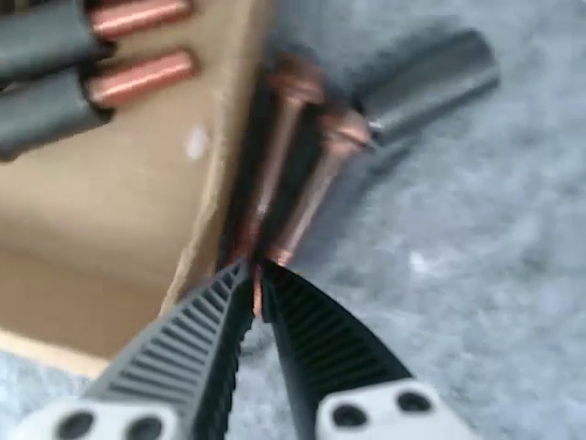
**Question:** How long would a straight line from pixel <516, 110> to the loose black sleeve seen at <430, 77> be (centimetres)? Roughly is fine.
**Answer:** 3 centimetres

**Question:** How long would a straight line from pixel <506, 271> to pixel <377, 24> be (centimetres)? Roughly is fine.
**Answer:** 9 centimetres

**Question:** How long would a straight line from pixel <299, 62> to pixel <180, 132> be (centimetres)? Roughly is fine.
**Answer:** 4 centimetres

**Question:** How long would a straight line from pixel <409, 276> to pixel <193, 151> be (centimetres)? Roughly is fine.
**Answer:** 8 centimetres

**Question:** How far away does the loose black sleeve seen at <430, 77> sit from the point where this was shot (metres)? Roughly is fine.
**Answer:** 0.11 metres

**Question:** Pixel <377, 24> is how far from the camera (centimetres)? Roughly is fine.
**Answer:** 12 centimetres

